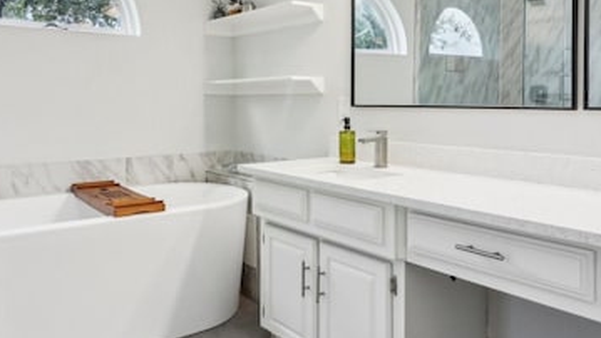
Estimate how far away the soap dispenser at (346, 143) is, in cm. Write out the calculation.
Opposite edges: (347, 116), (347, 164)
Actual span ≈ 23.4 cm
Span in pixels = 164 - 116 = 48 px
Focal length ≈ 530 px
Depth = focal length * actual span / span in pixels = 530 * 23.4 / 48 = 258.4 cm
